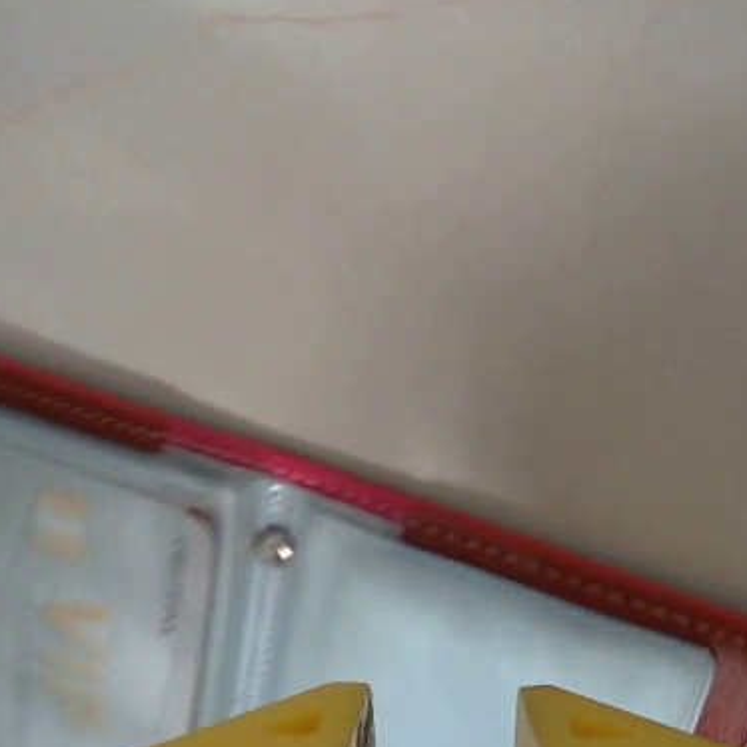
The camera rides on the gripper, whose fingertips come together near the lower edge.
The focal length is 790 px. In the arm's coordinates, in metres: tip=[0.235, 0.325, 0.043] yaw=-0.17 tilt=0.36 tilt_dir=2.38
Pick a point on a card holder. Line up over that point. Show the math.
Card holder: at (598, 580)
Going straight down, the gripper lands at: (495, 618)
Error right in the image ≈ 0.015 m
Error up in the image ≈ 0.008 m
Image right, in the arm's axes = (cos(yaw), sin(yaw)) = (cos(-0.17), sin(-0.17)) = (0.986, -0.169)
Image up, in the arm's axes = (-sin(yaw), cos(yaw)) = (0.169, 0.986)
Move = error right × image right + error up × image up = 0.015 × (0.986, -0.169) + 0.008 × (0.169, 0.986) = (0.016, 0.005) m
Target = tip + move = (0.235, 0.325) + (0.016, 0.005) = (0.251, 0.330) m
Distance to move = √(0.016² + 0.005²) = 0.017 m
Lined up to begin with (within 0.02 m)? 0.017 < 0.02, so yes
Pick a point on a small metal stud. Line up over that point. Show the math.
Small metal stud: at (274, 546)
Going straight down, the gripper lands at: (495, 618)
Error right in the image ≈ -0.037 m
Error up in the image ≈ 0.007 m
Image right, in the arm's axes = (cos(yaw), sin(yaw)) = (cos(-0.17), sin(-0.17)) = (0.986, -0.169)
Image up, in the arm's axes = (-sin(yaw), cos(yaw)) = (0.169, 0.986)
Move = error right × image right + error up × image up = -0.037 × (0.986, -0.169) + 0.007 × (0.169, 0.986) = (-0.035, 0.013) m
Target = tip + move = (0.235, 0.325) + (-0.035, 0.013) = (0.200, 0.338) m
Distance to move = √((-0.035)² + 0.013²) = 0.037 m
Lined up to begin with (within 0.02 m)? 0.037 ≥ 0.02, so no
